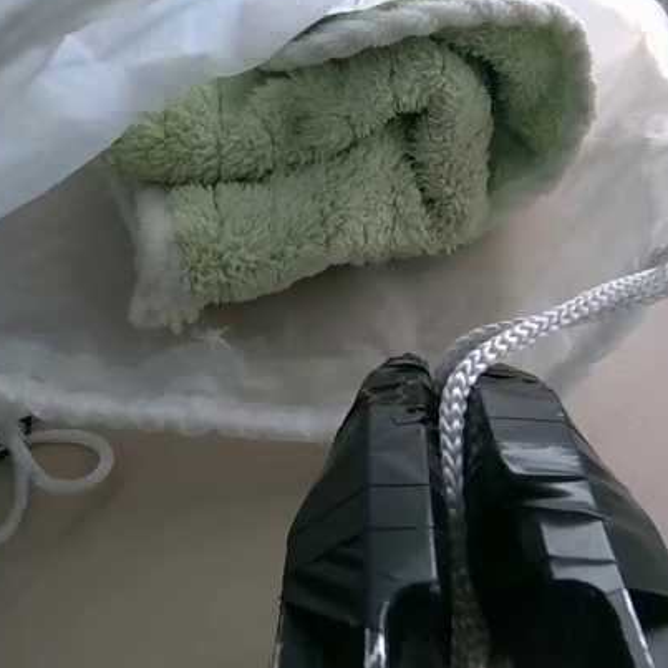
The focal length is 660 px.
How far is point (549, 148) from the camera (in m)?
0.166
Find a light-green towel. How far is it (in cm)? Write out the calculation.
Location: (373, 145)
Edge pixels: (310, 30), (384, 258)
Span in pixels = √((384 − 310)² + (258 − 30)²) = 240 px
Physical span ≈ 5.5 cm
Depth = focal length × physical span / span in pixels = 660 × 5.5 / 240 = 15.1 cm
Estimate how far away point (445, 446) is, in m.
0.071
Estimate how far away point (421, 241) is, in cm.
16.3
